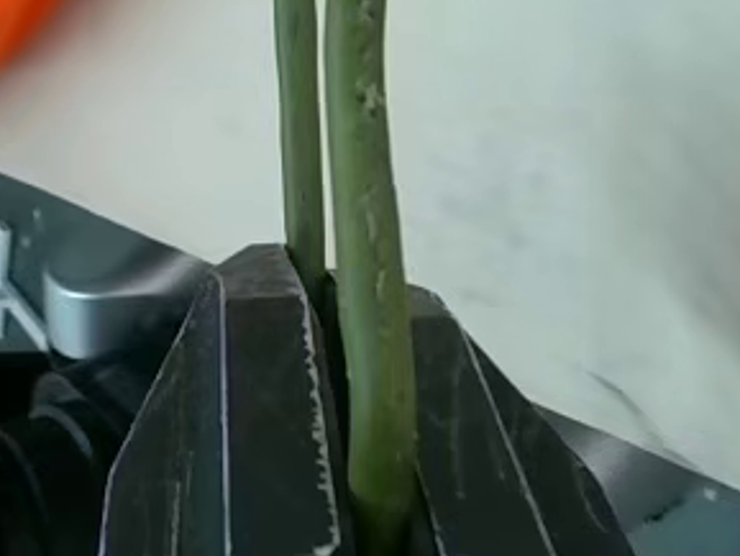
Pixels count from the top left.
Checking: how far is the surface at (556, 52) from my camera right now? 5.6 inches
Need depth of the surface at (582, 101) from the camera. 5.5 inches
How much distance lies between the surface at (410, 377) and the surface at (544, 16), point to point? 3.5 inches
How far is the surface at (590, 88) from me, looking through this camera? 5.5 inches
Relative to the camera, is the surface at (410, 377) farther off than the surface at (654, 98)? No
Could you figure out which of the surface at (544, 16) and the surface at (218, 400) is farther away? The surface at (544, 16)
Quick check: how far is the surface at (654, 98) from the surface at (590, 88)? 0.4 inches
